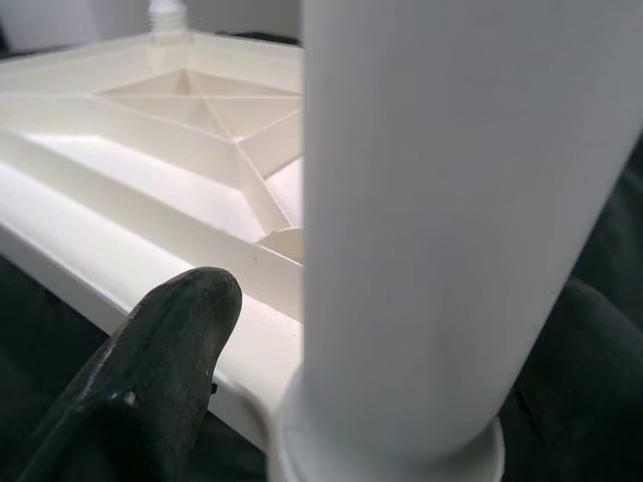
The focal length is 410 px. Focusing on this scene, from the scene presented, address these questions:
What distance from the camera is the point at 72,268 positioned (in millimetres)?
156

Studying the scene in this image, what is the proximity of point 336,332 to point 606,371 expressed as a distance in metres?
0.042

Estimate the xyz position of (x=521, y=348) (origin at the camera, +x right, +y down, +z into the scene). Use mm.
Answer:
(32, 18, 64)

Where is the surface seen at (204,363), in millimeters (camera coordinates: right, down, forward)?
(-21, 23, 73)

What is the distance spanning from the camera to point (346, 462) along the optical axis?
69mm

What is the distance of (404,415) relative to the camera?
2.47 inches

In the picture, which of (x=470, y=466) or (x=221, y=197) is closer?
(x=470, y=466)

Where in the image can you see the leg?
(432,221)

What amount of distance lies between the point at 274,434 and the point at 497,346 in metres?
0.045

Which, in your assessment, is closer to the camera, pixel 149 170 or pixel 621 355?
pixel 621 355

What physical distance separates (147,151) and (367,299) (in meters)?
0.270

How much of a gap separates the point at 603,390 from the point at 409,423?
1.18 inches

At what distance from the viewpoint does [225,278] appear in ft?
0.290

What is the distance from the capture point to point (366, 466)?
0.069 metres

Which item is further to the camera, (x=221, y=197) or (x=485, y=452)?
(x=221, y=197)

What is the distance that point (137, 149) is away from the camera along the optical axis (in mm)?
287

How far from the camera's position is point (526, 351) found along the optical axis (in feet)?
0.222

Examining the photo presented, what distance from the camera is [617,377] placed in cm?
6.1
